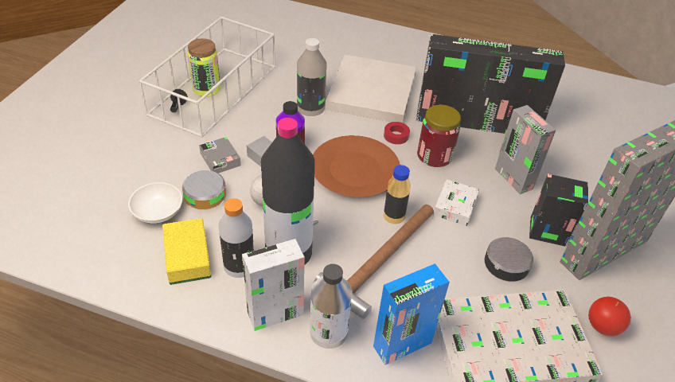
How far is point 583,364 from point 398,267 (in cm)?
35.3

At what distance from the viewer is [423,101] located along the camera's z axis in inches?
56.85

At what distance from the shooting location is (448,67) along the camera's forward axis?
1.370 metres

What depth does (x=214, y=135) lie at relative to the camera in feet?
4.645

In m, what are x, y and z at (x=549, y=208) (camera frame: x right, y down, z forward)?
(0.396, 0.032, 1.178)

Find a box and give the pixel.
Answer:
(625, 202)

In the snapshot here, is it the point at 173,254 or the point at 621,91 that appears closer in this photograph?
the point at 173,254

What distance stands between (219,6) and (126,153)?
642 mm

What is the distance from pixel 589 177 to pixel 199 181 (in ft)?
2.737

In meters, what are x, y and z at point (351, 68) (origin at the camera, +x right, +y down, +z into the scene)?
(0.035, -0.305, 1.575)

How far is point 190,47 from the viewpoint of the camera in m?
1.434

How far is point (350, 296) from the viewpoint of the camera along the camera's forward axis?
38.77 inches

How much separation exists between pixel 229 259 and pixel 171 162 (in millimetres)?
341

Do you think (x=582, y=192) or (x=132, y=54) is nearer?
(x=582, y=192)

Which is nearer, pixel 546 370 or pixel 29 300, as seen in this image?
pixel 546 370

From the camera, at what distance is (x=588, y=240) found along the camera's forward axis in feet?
3.677

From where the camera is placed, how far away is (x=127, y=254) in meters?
1.170

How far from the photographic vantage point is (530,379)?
100.5 cm
